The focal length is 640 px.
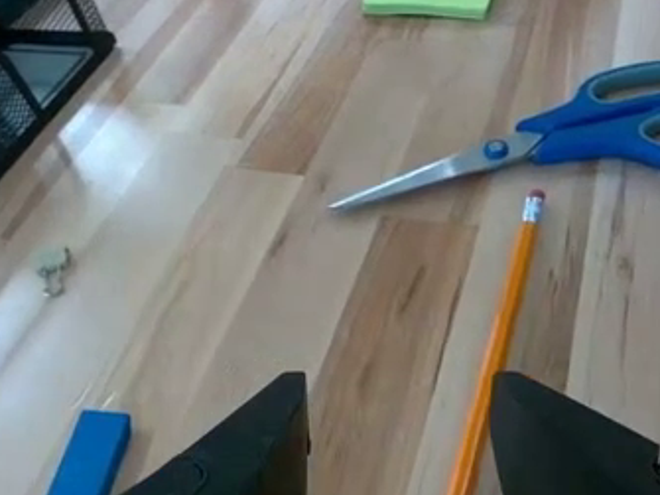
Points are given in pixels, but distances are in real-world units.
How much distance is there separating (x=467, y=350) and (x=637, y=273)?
74 mm

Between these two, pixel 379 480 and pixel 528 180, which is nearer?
pixel 379 480

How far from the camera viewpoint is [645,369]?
0.704 ft

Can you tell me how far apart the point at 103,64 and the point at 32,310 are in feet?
0.65

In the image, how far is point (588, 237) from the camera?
0.846 ft

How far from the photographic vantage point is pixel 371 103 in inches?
13.50

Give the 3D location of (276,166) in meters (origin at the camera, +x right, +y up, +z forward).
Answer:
(-0.026, 0.040, 0.324)

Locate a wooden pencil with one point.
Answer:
(485, 399)

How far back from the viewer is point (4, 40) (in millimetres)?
454

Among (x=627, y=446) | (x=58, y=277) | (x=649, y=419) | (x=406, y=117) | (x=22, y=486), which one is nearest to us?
(x=627, y=446)

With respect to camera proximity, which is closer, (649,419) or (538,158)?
(649,419)

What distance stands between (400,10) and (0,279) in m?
0.27

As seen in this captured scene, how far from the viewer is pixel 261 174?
1.053ft

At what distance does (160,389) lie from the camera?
247 millimetres

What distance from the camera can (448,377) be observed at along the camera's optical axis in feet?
0.75

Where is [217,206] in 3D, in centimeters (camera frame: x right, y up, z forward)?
(-5.4, 1.9, 31.2)

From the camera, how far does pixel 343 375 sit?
0.775 ft

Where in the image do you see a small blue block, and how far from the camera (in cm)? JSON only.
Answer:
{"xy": [85, 466], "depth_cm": 22.7}

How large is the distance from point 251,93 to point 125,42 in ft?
0.40
